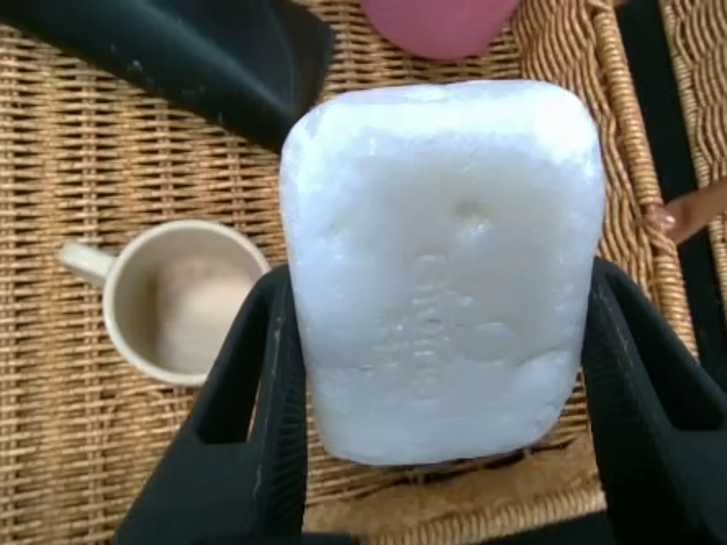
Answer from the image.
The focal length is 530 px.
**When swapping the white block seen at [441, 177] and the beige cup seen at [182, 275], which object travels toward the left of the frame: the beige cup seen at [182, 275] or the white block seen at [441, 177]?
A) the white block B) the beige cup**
A

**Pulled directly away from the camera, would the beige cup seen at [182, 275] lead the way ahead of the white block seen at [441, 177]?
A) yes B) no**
A

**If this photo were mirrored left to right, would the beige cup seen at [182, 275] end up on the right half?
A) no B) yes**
B

